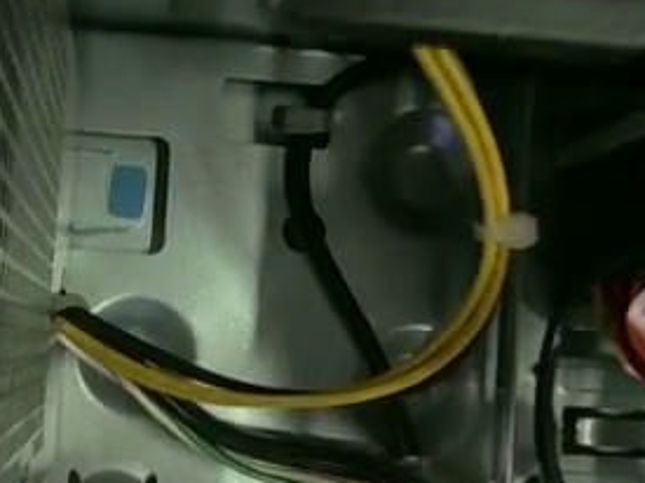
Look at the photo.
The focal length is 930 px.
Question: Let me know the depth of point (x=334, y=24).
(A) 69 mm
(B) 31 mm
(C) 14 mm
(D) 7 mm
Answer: (A)

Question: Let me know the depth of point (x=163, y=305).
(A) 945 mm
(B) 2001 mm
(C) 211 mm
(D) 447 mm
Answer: (C)

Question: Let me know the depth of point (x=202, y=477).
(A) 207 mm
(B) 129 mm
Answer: (A)

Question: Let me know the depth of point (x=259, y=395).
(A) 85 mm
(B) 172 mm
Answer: (B)

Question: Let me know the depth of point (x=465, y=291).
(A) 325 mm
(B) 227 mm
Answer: (B)

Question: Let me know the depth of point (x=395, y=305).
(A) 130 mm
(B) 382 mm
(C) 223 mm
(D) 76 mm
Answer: (C)

